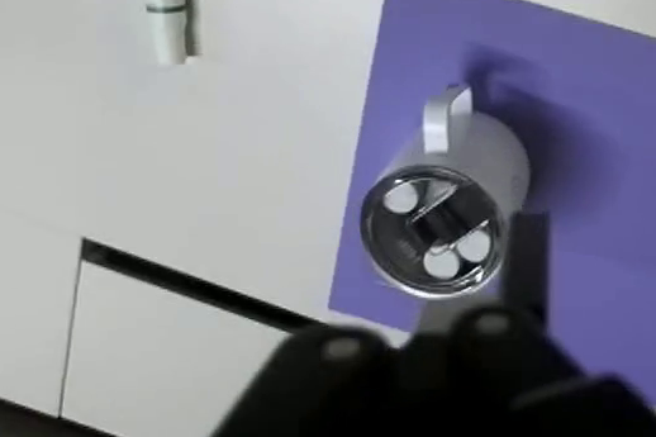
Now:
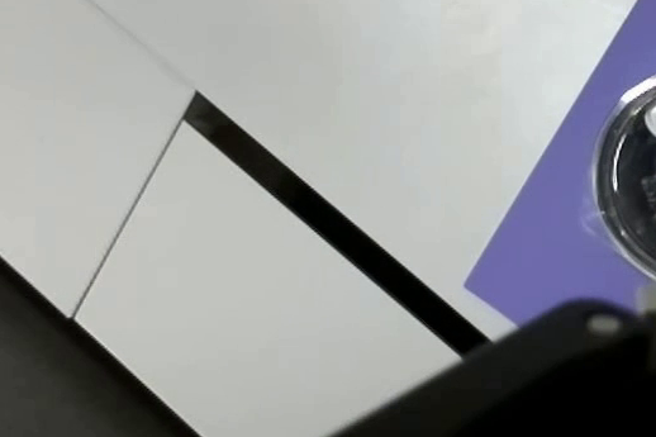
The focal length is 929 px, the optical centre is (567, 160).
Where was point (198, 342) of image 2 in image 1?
[158, 402]
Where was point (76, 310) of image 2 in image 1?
[60, 409]
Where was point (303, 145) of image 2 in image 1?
[176, 251]
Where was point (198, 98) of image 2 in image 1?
[85, 241]
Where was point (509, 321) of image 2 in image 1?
[367, 320]
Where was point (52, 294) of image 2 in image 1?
[36, 405]
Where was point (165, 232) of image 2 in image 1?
[101, 338]
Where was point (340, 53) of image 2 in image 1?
[175, 183]
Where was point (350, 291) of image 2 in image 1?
[251, 335]
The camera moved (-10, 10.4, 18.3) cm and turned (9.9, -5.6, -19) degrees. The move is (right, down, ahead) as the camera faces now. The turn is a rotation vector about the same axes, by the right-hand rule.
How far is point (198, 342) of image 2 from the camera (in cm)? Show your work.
Match in image 1: (158, 402)
Lens distortion: small
With the camera's turn undone = (158, 402) rotated by (-9.9, 5.6, 19) degrees = (162, 429)
Parallax in y = 429 - 342 = 87 px
Pixels from centre = 429 - 160 = 269 px
Depth = (focal length · move down - pixels from centre · move ahead) / parallax = (929 · 10.4 - 269 · 18.3) / 87 = (9661.6 - 4922.7) / 87 = 4738.9 / 87 = 54.5 cm
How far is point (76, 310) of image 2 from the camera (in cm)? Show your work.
Match in image 1: (60, 409)
Lens distortion: small
With the camera's turn undone = (60, 409) rotated by (-9.9, 5.6, 19) degrees = (73, 402)
Parallax in y = 402 - 310 = 92 px
Pixels from centre = 402 - 160 = 242 px
Depth = (focal length · move down - pixels from centre · move ahead) / parallax = (929 · 10.4 - 242 · 18.3) / 92 = (9661.6 - 4428.6) / 92 = 5233 / 92 = 56.9 cm
